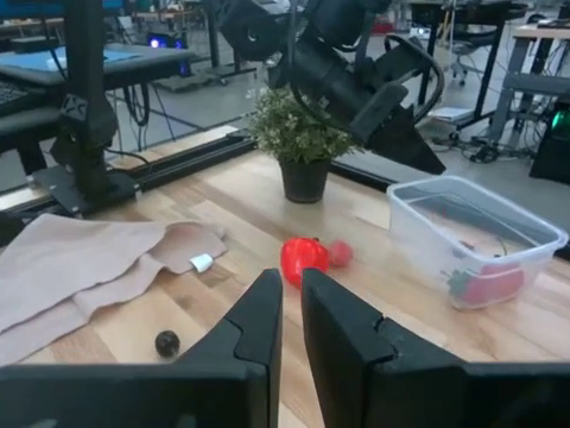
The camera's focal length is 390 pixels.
The depth at pixel (451, 43) is 408.0 cm.
Comparing how far pixel (206, 67) and pixel (183, 319) are from the camera, the nearer is pixel (183, 319).
From the viewpoint of this photo, pixel (255, 163) is 78.0 cm away.
Pixel (29, 162) lies at a distance from pixel (277, 105) of about 76.4 cm.
